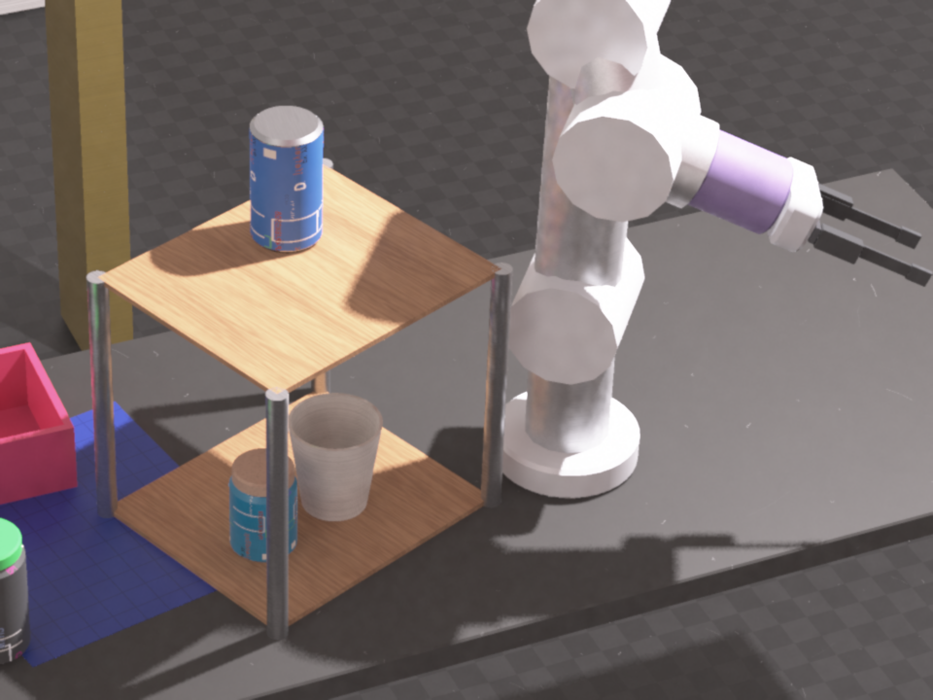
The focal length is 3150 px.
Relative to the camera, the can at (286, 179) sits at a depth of 283 cm.
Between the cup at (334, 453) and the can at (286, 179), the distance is 27 cm.
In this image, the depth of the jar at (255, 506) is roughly 289 cm.
